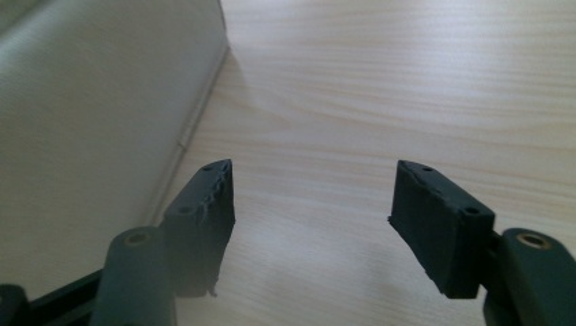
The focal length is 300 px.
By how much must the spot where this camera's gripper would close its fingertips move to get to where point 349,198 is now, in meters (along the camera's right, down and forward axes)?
(0.024, 0.013, 0.043)

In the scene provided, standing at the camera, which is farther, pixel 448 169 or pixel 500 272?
pixel 448 169

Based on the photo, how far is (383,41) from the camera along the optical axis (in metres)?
0.219

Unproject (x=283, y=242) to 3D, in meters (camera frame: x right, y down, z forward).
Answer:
(-0.002, 0.040, 0.148)

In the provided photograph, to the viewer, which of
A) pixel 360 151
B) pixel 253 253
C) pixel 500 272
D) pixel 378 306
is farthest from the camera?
pixel 360 151

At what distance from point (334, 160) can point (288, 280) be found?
70 millimetres

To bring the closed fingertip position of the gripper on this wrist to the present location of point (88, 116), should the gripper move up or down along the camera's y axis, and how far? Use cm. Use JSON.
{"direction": "up", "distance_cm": 2.5}

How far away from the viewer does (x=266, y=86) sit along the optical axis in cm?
21.1

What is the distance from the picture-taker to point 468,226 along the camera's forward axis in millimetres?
67

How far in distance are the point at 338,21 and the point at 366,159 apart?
0.135 metres

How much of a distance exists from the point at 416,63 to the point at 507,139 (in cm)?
7.7

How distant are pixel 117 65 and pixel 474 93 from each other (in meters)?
0.197

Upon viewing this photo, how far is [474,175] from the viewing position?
0.153 m

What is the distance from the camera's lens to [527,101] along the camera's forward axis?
0.174 metres

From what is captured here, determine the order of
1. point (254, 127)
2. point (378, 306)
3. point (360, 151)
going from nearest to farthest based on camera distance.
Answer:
point (378, 306) < point (360, 151) < point (254, 127)

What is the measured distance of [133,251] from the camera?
0.202 ft

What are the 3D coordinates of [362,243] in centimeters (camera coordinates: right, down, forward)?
(3.6, 3.9, 14.2)

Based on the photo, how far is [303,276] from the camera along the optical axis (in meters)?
0.138

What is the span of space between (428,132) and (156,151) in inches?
6.15

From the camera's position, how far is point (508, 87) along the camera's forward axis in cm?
18.2

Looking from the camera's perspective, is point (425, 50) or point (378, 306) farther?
point (425, 50)

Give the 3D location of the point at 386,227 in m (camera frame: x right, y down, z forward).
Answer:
(0.049, 0.032, 0.145)

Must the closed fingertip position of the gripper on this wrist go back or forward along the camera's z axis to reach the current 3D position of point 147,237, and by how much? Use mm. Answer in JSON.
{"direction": "back", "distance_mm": 46}

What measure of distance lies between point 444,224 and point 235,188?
0.118 m

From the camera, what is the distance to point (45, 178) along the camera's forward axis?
8.9 cm

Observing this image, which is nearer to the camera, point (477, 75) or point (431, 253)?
point (431, 253)

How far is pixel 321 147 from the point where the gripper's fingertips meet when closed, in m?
0.067
